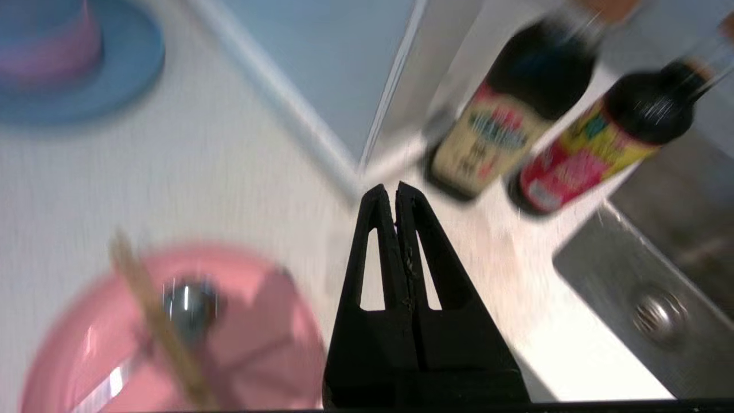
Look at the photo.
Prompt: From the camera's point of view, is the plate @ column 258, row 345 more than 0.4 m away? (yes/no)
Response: No.

